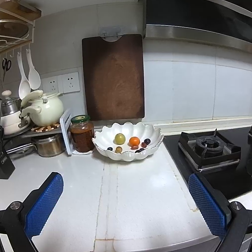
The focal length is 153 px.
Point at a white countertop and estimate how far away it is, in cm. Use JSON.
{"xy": [135, 199], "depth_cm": 38.5}
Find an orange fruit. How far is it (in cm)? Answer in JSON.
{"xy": [134, 141], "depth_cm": 63.0}
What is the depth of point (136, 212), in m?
0.34
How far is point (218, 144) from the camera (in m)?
0.52
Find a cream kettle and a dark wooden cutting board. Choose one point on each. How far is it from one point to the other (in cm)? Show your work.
Cream kettle: pixel (45, 110), depth ≈ 55.3 cm
Dark wooden cutting board: pixel (114, 77), depth ≈ 64.5 cm
Gap in the image plane ≈ 31.0 cm
Depth gap = 64.5 − 55.3 = 9.2 cm
Distance = √(gap in the image plane² + depth gap²) = √(31.0² + 9.2²) = 32.3 cm
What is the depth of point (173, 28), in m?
0.49
